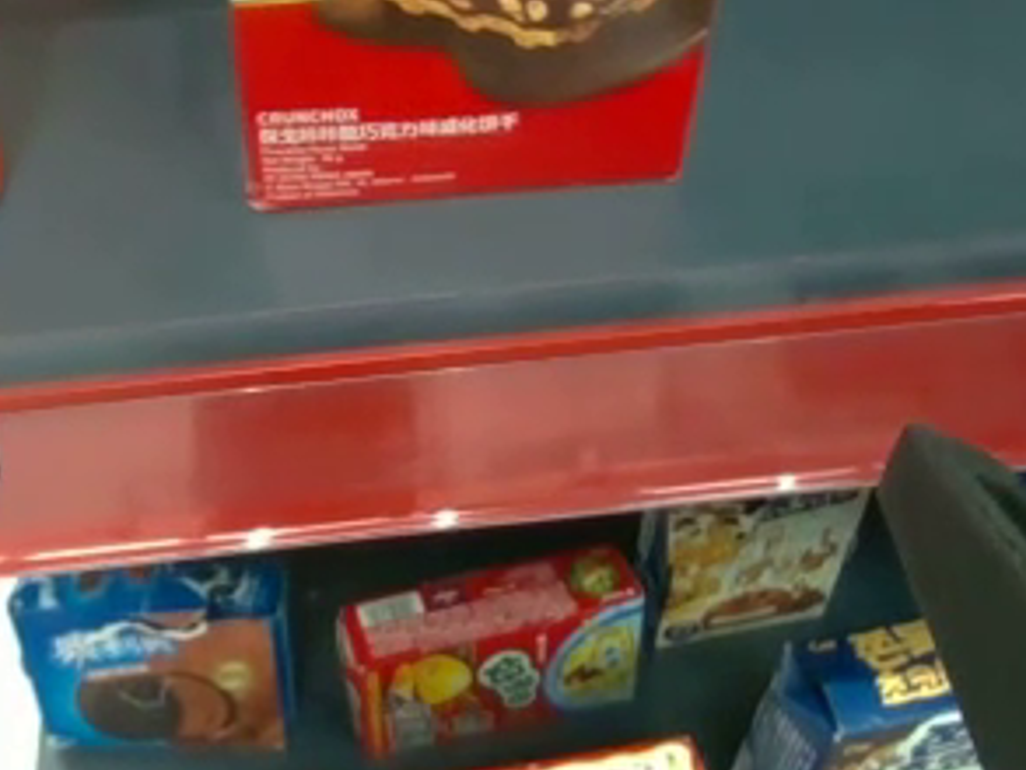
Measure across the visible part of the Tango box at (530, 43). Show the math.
Physical size ≈ 9.6 cm
Edge pixels: (236, 43), (705, 43)
Size in the image = 705 − 236 = 469 px
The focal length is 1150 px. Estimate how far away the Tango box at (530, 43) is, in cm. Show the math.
Distance = focal length × physical size / size in the image = 1150 × 9.6 / 469 = 23.5 cm
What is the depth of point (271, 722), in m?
0.595
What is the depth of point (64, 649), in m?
0.568
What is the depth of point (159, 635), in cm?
56.1
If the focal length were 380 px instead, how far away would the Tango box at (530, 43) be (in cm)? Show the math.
Distance = focal length × physical size / size in the image = 380 × 9.6 / 469 = 7.8 cm
